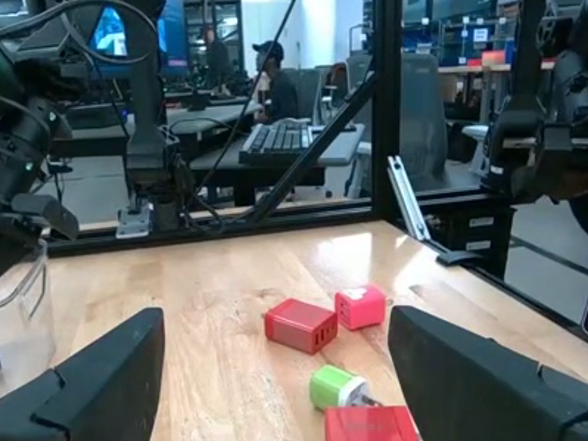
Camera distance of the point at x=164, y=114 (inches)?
28 in from the camera.
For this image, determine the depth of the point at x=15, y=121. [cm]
Approximately 41 cm.
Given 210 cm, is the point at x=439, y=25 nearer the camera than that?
No.
